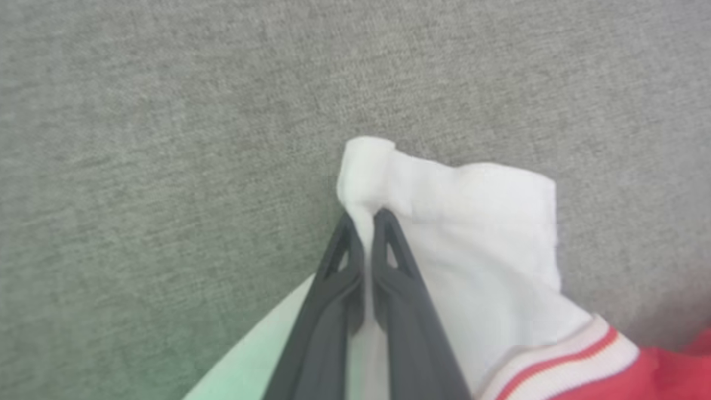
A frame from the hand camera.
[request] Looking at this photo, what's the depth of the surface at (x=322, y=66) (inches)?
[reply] 4.5
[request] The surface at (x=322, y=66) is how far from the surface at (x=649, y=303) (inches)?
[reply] 5.6
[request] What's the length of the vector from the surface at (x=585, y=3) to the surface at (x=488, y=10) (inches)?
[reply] 1.6
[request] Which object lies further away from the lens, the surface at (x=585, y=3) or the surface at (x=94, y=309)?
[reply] surface at (x=585, y=3)
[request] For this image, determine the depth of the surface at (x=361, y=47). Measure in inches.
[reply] 4.6
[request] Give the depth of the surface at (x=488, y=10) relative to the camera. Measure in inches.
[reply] 4.8
